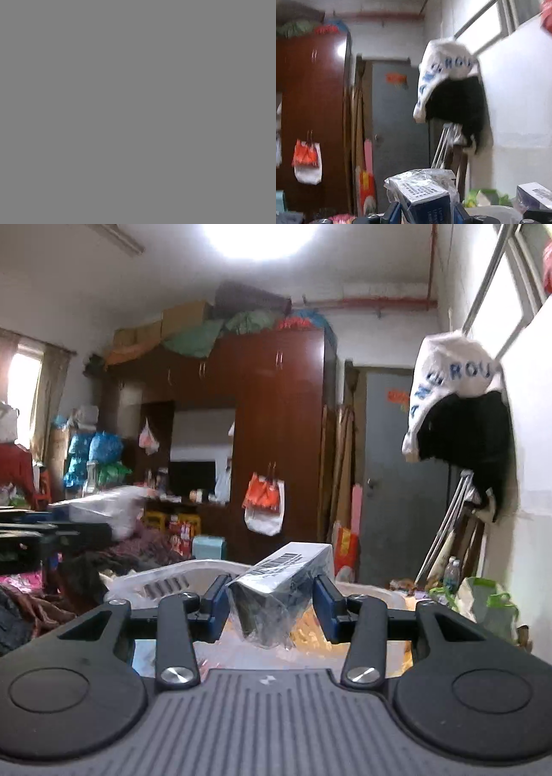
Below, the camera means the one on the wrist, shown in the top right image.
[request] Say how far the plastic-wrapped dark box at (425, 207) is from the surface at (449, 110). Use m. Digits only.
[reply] 1.308
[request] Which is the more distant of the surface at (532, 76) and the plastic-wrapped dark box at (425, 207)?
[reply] surface at (532, 76)
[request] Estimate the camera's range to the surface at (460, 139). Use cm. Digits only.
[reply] 151.5
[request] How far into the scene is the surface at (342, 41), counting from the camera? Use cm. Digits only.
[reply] 246.7
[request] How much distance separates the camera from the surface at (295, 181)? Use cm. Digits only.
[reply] 213.4
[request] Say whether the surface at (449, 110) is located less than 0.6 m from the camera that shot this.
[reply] No.
